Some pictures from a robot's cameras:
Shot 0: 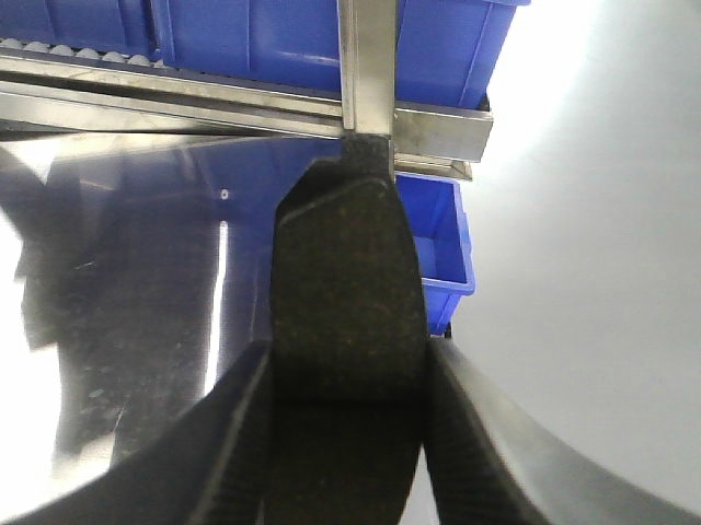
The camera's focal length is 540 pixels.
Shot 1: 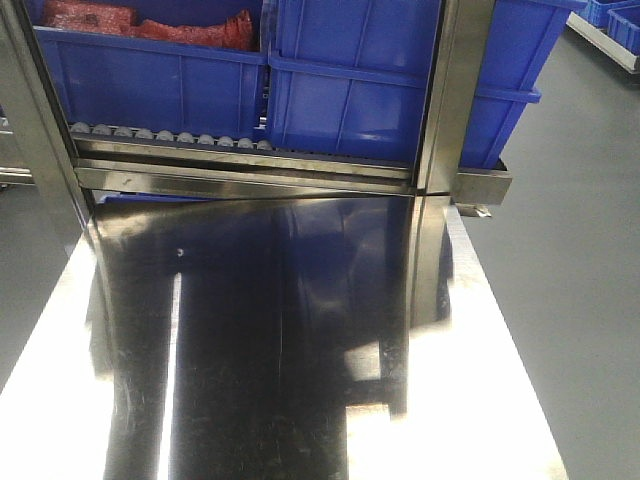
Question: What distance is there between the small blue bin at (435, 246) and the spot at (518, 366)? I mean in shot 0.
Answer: 39.0 cm

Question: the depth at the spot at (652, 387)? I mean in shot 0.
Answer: 139.9 cm

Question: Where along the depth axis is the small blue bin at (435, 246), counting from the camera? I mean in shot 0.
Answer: 152.3 cm

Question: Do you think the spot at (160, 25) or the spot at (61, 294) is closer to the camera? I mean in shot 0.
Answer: the spot at (61, 294)

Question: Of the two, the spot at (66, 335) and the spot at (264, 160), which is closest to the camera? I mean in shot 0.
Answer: the spot at (66, 335)

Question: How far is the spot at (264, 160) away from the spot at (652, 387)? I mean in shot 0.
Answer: 124.2 cm

